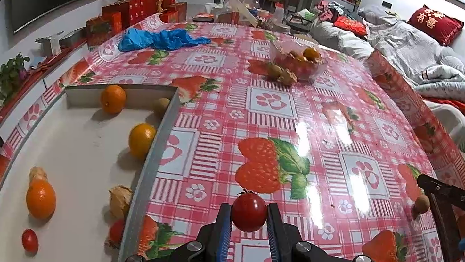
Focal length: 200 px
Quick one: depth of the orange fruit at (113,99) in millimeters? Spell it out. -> One hundred ninety-nine millimetres.
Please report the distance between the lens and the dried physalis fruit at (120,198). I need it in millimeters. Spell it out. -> One hundred thirty-one millimetres.
